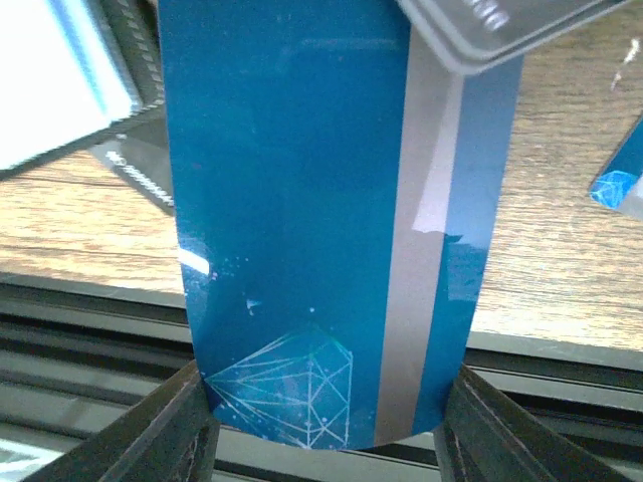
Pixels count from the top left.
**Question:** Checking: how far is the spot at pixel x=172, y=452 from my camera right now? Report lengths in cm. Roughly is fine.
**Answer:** Approximately 7 cm

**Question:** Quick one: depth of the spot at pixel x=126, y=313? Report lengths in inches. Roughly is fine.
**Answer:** Approximately 7 in

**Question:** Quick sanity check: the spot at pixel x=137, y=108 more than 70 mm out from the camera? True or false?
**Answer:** True

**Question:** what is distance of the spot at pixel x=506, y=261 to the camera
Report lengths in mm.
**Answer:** Approximately 118 mm

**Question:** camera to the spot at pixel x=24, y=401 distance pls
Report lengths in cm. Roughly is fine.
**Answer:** Approximately 19 cm

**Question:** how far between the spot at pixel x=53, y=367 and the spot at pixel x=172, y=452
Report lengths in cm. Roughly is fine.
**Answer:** Approximately 14 cm

